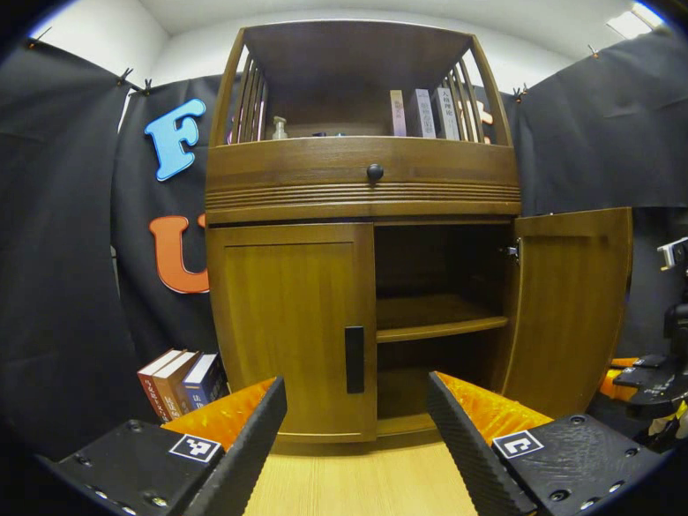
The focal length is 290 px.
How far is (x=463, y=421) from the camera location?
92 millimetres

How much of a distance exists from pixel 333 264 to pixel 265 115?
628 millimetres

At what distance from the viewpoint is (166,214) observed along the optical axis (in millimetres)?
836

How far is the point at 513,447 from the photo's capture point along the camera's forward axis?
0.198 feet

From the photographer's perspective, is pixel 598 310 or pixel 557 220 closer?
pixel 598 310

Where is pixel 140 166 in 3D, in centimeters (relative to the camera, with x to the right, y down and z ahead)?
(-75.6, -37.9, 79.2)

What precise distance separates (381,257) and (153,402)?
73.1cm

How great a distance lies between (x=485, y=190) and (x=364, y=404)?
50.7 cm

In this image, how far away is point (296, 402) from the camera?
47.3 cm

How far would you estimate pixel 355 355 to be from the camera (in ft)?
1.469

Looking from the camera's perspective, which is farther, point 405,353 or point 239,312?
point 405,353

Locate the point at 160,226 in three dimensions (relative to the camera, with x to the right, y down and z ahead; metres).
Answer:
(-0.645, -0.124, 0.833)

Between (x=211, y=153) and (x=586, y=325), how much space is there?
0.650 m

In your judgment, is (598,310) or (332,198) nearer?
(598,310)

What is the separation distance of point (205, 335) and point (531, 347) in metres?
0.961

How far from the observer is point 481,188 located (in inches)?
17.26

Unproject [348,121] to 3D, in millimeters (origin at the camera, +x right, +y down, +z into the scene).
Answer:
(10, -483, 786)

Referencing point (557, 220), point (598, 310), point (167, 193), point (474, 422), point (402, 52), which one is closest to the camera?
point (474, 422)

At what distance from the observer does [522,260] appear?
0.421 meters

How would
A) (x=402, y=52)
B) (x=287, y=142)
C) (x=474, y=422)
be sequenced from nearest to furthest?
(x=474, y=422) → (x=287, y=142) → (x=402, y=52)

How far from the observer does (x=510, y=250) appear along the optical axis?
0.451 metres

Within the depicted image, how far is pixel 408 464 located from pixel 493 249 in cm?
58.1

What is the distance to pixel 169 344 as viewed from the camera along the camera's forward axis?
2.829 feet
